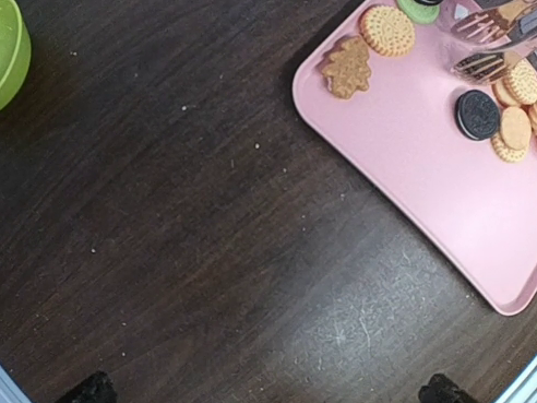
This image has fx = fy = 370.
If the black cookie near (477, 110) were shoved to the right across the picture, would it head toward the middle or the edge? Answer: the edge
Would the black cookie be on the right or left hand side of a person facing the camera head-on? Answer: left
